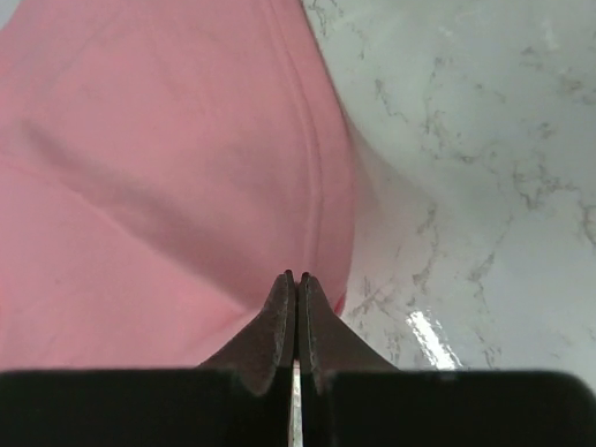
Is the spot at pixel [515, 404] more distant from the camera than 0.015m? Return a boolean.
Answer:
True
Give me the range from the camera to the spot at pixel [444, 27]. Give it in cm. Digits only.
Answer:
21.0
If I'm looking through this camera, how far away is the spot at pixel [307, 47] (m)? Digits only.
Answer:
0.250
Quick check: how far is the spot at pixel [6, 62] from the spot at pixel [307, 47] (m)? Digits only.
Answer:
0.335
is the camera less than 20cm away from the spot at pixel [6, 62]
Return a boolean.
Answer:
False
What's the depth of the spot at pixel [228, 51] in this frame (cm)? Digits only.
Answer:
27.9
